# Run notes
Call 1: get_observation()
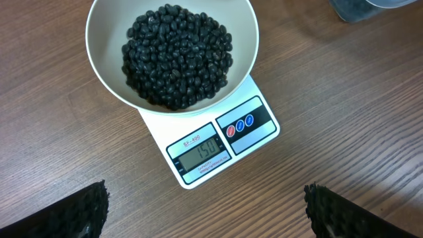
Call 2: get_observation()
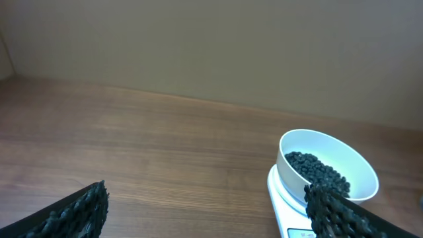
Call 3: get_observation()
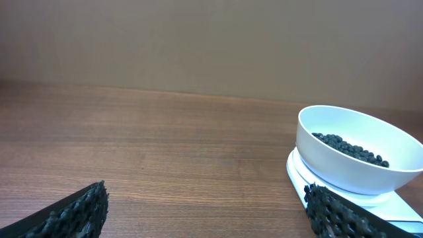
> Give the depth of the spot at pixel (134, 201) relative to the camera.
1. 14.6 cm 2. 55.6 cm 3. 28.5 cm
3
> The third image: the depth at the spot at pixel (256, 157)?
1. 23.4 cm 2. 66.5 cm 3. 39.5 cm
3
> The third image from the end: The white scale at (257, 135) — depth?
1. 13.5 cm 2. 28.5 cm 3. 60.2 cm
2
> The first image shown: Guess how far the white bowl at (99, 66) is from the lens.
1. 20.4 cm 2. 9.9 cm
1
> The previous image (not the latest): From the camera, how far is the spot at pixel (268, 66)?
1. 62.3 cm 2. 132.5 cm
1
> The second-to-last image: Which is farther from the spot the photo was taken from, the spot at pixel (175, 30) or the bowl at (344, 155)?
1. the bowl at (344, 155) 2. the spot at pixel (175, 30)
2
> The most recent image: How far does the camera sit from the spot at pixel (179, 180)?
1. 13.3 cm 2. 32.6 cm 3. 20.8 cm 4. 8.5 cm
2
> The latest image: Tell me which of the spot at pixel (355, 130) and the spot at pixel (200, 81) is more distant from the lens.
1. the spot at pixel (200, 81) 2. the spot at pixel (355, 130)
1
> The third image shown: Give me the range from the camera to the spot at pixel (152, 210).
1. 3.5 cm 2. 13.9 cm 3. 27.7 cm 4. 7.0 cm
3
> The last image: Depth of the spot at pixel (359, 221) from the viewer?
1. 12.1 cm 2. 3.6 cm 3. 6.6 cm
3
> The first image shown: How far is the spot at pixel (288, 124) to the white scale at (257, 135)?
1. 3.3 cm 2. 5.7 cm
2
